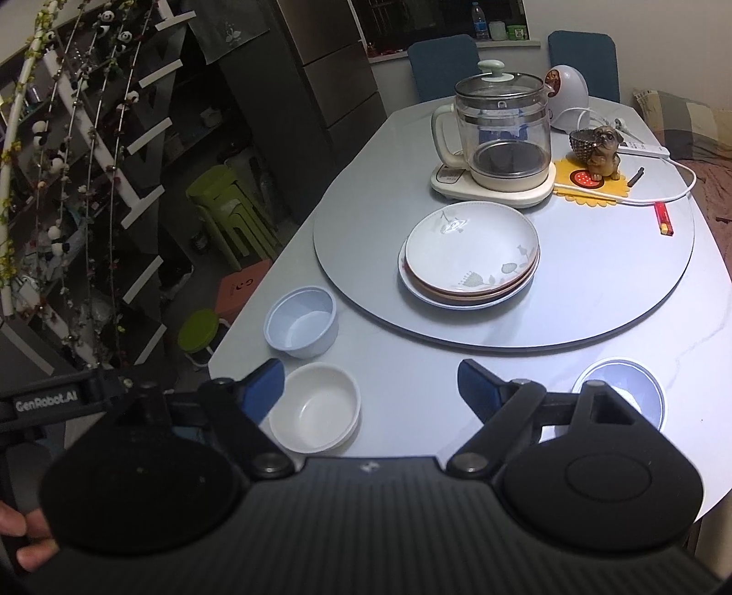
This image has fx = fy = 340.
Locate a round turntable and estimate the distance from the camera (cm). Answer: (595, 284), 39 centimeters
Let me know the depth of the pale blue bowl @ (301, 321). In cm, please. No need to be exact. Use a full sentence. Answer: Looking through the camera, the pale blue bowl @ (301, 321) is about 54 centimeters away.
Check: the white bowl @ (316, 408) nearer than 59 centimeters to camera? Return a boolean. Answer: True
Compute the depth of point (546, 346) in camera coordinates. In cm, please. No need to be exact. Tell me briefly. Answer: Judging by eye, point (546, 346) is 36 centimeters from the camera.
